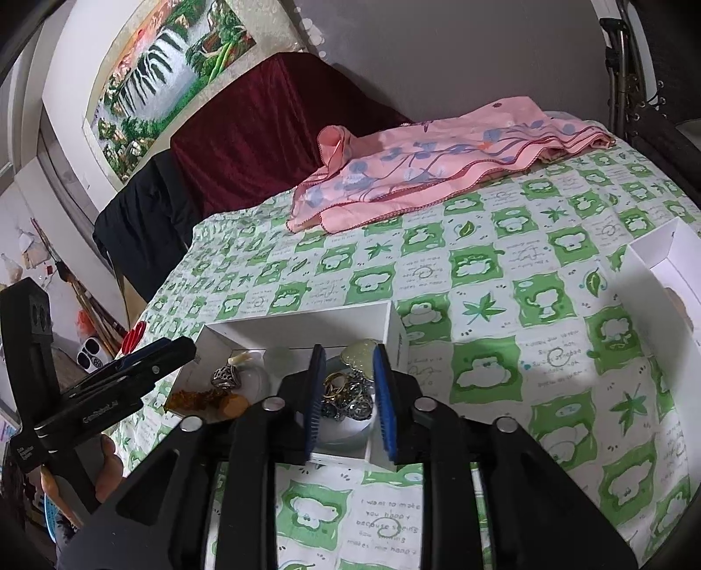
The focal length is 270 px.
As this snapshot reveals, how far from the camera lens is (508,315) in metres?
0.16

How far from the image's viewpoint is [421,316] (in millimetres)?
194

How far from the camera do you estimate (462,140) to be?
36.3 centimetres

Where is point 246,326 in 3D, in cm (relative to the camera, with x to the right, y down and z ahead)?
(-8.6, 3.3, 21.5)

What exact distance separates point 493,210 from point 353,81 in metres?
0.53

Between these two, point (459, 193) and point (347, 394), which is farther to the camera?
point (459, 193)

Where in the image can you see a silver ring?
(226,376)

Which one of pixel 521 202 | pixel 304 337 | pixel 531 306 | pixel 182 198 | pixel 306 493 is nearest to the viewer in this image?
pixel 306 493

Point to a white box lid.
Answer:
(670, 268)

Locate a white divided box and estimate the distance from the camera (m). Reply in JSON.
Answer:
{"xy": [302, 316], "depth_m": 0.186}

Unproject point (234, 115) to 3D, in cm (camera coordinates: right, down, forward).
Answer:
(-24.1, -36.4, 44.9)

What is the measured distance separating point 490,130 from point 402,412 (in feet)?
1.52

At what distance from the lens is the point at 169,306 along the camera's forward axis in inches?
16.87

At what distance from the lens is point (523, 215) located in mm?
216

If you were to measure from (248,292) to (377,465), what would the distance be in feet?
0.89

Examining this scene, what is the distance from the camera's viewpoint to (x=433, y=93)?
49.7 centimetres

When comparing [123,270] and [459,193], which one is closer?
[459,193]

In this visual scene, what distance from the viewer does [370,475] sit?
128mm

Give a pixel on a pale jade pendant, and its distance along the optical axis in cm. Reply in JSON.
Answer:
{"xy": [362, 353], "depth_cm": 17.5}

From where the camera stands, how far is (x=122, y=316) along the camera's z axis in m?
1.96

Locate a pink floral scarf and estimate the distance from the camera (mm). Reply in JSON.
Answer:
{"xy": [421, 171], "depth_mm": 330}

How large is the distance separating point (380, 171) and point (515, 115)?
0.34 m
